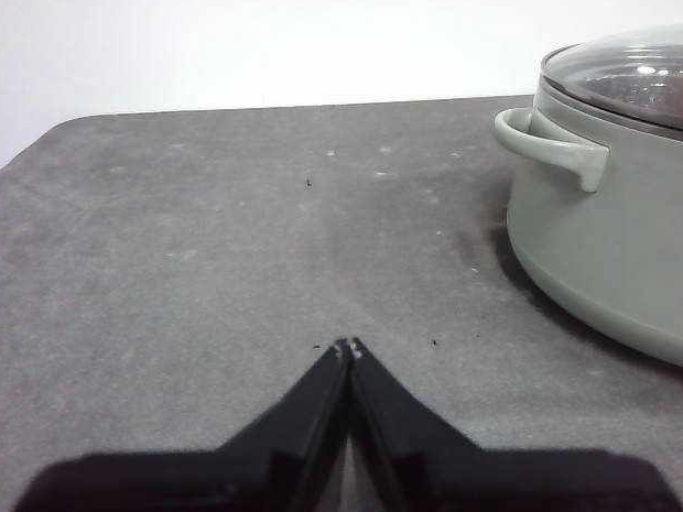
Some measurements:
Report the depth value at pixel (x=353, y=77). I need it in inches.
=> Depth: 29.3 inches.
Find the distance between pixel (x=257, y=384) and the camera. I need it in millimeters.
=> Maybe 285 millimeters.
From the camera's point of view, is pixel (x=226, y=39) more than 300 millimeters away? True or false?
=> True
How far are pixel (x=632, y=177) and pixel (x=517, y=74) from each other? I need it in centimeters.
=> Straight line: 59.2 centimeters.
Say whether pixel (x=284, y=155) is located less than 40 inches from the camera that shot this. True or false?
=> True
